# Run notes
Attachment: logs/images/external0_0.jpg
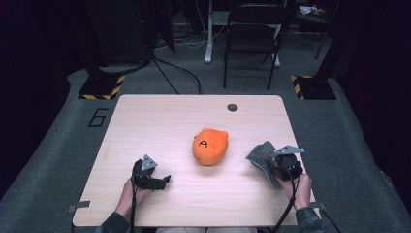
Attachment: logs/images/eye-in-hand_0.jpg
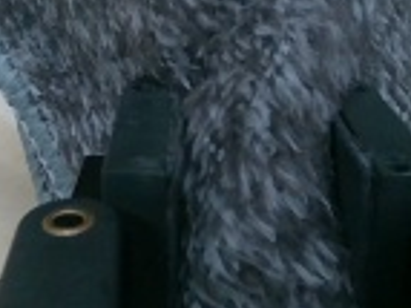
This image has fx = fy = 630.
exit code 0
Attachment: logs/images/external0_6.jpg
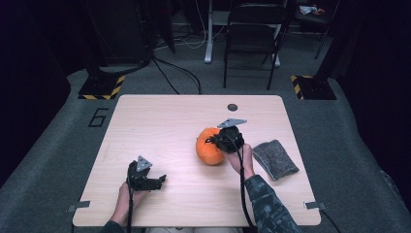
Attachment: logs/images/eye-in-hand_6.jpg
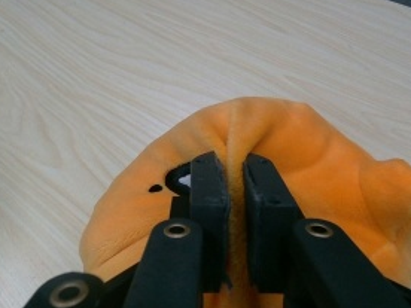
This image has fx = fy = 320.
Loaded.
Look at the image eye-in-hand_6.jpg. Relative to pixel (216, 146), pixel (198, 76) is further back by 0.17 m.
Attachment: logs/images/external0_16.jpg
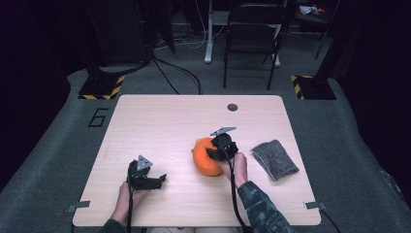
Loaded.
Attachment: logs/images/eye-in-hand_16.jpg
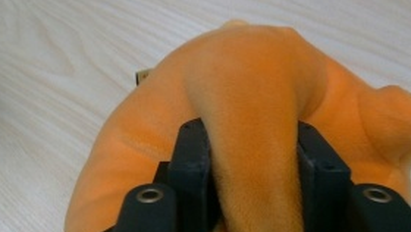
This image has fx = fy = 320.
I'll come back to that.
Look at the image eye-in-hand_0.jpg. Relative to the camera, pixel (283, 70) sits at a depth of 0.09 m.
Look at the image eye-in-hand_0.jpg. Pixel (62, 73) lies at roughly 0.10 m from the camera.
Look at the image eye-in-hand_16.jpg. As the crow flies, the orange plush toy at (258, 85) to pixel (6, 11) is 0.25 m.
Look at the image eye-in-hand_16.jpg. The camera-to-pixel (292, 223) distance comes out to 0.08 m.
